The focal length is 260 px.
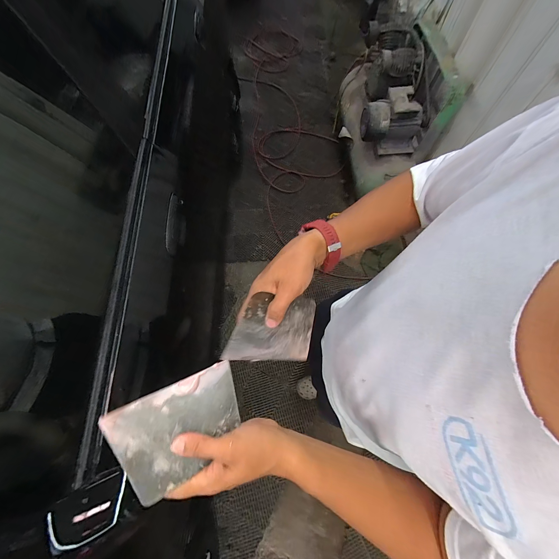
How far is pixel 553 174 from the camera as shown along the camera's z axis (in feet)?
0.67

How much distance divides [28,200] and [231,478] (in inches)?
82.40

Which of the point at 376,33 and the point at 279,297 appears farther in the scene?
the point at 376,33

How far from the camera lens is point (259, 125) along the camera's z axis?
2.10 m

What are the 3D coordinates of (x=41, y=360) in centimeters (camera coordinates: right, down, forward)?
(-77.9, 26.5, 83.9)

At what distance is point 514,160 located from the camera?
23.5 centimetres

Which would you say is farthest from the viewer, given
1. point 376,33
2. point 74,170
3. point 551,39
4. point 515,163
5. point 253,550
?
point 74,170

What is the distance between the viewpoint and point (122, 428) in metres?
0.28

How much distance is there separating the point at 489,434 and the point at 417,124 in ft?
4.98

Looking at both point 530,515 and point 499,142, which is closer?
point 530,515

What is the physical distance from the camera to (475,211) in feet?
0.85

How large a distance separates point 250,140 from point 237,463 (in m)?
2.13

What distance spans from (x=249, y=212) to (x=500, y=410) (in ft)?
5.92

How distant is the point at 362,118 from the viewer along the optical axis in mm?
1254

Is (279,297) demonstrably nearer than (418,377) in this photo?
No

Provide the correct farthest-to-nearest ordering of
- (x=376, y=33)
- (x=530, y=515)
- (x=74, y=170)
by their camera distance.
(x=74, y=170)
(x=376, y=33)
(x=530, y=515)

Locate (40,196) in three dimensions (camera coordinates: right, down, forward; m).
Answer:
(-1.486, -0.518, 1.593)

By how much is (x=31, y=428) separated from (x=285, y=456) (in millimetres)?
957

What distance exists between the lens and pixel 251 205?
186.9 cm

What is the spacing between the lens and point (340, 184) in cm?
189.8

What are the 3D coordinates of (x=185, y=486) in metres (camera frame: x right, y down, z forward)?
(-0.103, 0.225, 0.279)

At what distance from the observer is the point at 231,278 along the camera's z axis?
1665 mm

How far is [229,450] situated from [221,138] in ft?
6.18
